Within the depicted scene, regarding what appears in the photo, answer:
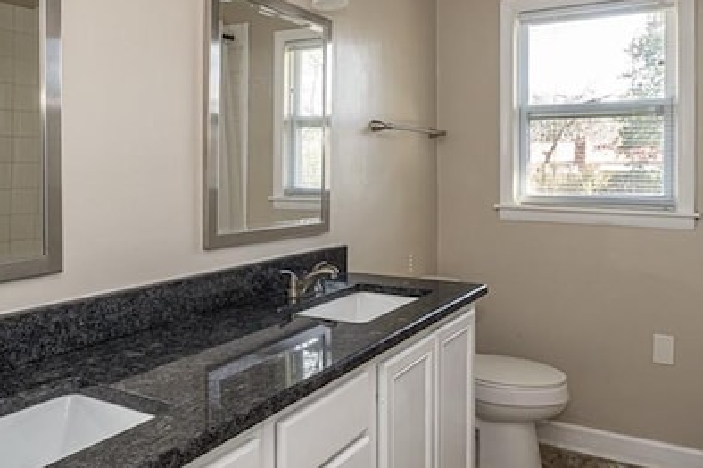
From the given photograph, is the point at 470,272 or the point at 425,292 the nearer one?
the point at 425,292

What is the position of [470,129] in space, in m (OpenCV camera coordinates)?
(0.59, -0.52, 3.05)

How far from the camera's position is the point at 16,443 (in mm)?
1082

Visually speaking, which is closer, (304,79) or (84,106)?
(84,106)

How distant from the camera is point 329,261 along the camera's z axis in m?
2.31

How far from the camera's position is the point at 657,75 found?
2644mm

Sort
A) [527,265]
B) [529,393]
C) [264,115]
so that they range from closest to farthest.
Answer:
[264,115], [529,393], [527,265]

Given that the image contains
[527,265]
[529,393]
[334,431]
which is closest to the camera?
[334,431]

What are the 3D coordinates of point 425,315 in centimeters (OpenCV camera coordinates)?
(20, 22, 170)

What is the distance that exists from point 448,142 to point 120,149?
1.95 m

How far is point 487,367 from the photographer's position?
267 centimetres

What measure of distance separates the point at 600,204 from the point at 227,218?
177 centimetres

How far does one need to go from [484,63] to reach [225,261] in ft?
5.84

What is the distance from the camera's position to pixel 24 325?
128cm

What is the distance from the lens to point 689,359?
2668mm

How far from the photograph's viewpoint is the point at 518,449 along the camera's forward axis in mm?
2581

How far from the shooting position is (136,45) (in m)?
1.52

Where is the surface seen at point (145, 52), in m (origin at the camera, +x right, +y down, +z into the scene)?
(-0.52, -0.46, 1.54)

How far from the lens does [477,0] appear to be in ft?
9.75

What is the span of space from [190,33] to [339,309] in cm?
97

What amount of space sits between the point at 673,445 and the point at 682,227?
0.93 meters

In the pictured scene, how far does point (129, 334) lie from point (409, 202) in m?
1.65

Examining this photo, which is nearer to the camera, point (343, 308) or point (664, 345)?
point (343, 308)
